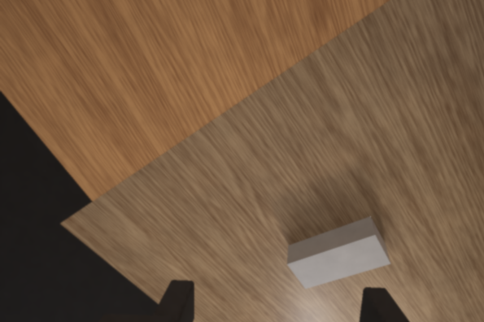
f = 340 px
gripper approach distance the block - 0.157 m
Own-frame vertical TCP shift toward the spot at column 281, row 95 - up
the spot at column 209, row 134 separation from fingertips - 0.173 m
left or right from the jaws to the block - right
fingertips → the spot at column 163, row 193 - 0.209 m
the spot at column 281, row 95 L-R distance from jaws - right 0.008 m
